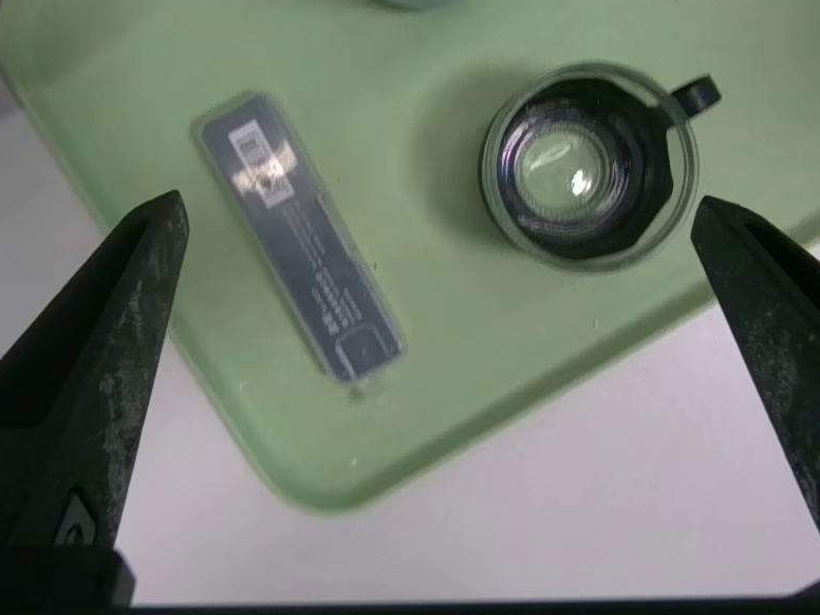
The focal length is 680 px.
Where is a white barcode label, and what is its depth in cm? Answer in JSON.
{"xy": [248, 141], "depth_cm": 27.7}
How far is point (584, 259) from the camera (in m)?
0.251
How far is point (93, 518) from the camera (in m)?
0.082
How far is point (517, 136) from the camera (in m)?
0.273
